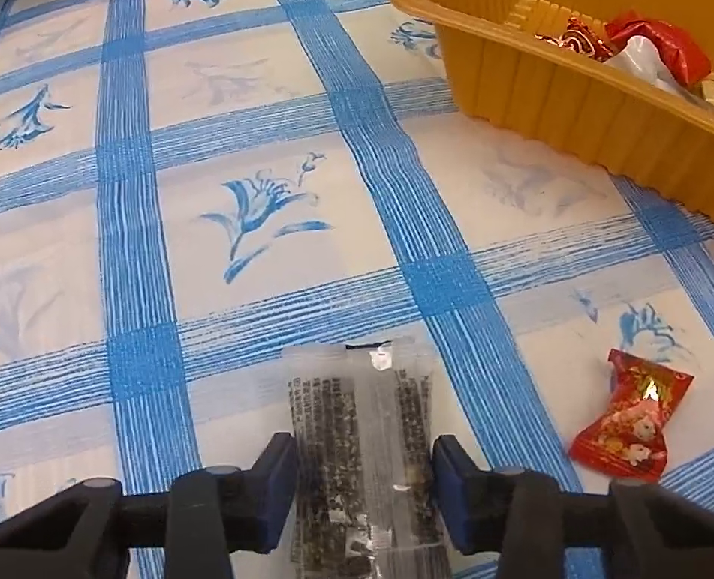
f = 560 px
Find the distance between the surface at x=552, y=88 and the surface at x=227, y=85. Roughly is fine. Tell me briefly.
Roughly 16cm.
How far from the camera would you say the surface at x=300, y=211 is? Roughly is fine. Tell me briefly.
It's about 23cm away.
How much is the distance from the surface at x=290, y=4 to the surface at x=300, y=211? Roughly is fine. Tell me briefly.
My estimate is 19cm.
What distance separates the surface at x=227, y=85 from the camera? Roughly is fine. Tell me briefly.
Close to 28cm.
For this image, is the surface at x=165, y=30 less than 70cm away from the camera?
Yep.
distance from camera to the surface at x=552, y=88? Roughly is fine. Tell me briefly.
22cm from the camera.
